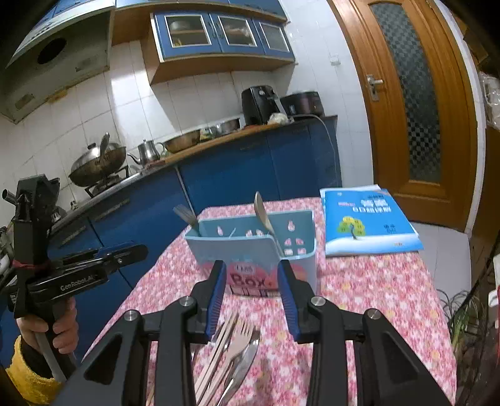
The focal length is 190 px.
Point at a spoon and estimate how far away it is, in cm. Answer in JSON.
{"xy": [259, 207], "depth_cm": 26.6}
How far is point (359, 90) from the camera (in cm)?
98.1
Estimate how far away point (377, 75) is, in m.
0.75
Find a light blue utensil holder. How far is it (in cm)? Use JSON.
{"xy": [250, 257], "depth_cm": 24.6}
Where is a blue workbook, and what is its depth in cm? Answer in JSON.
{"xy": [365, 221], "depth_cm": 35.3}
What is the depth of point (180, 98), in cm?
102.6
